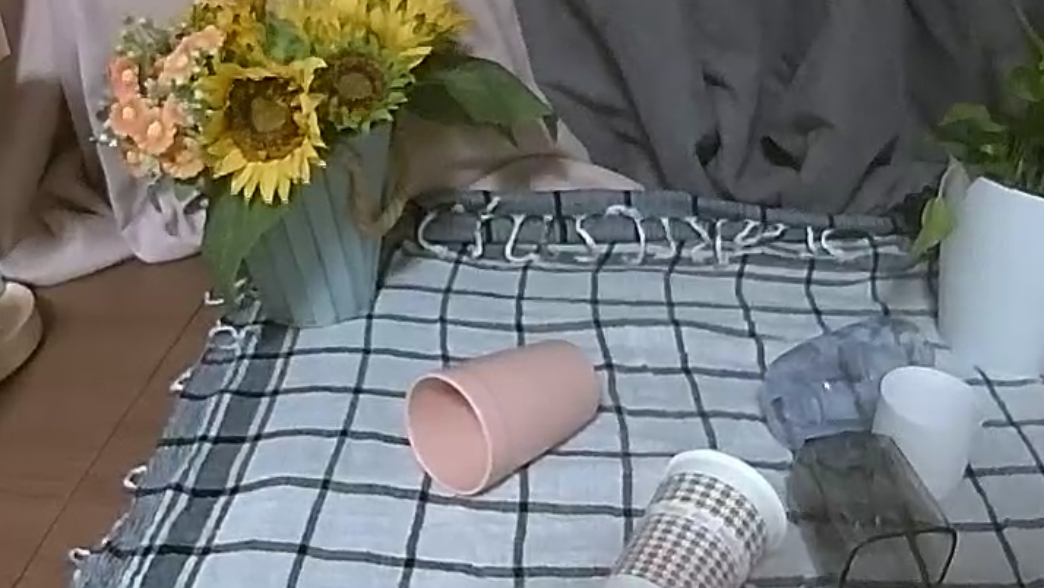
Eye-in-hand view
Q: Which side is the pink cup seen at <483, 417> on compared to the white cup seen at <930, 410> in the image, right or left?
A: left
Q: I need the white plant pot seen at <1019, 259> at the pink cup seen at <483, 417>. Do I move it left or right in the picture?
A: left
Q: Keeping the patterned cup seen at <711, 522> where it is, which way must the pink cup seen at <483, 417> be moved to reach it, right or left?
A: right
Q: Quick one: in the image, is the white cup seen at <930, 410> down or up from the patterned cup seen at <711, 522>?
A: up
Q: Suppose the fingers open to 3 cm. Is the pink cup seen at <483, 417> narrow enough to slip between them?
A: no
